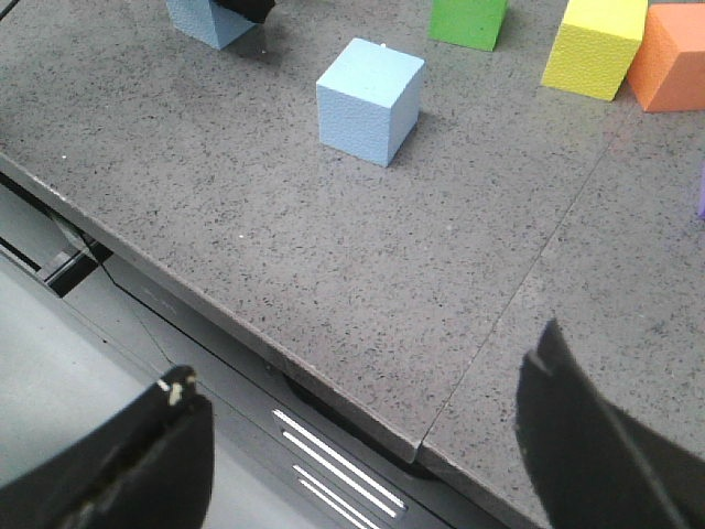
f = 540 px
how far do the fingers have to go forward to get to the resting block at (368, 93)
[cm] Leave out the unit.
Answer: 29.4
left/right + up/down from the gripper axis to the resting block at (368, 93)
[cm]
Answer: right 0.8, then up 4.2
